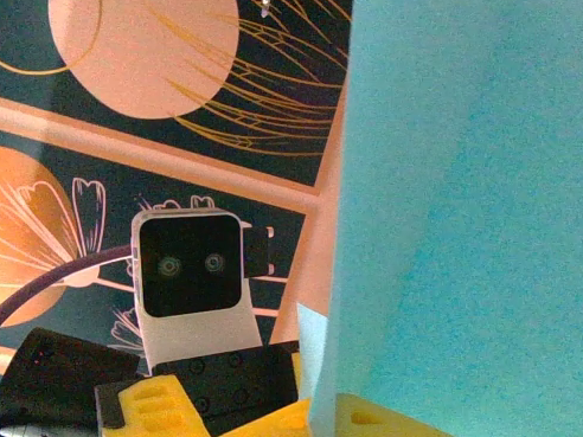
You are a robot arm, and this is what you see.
(1) Depth estimate for pixel (x=71, y=332), please.
Solution: About 26.8 inches.
(2) Depth estimate for pixel (x=275, y=293), please.
Solution: About 28.1 inches.
(3) Depth estimate for pixel (x=70, y=314), please.
Solution: About 26.7 inches.
(4) Depth estimate for pixel (x=123, y=66), please.
Solution: About 26.1 inches.
(5) Depth estimate for pixel (x=271, y=81), please.
Solution: About 26.9 inches.
(6) Depth estimate for pixel (x=178, y=185), please.
Solution: About 27.0 inches.
(7) Estimate the true distance between pixel (x=275, y=293) and pixel (x=178, y=185).
Solution: That's roughly 8.4 inches.
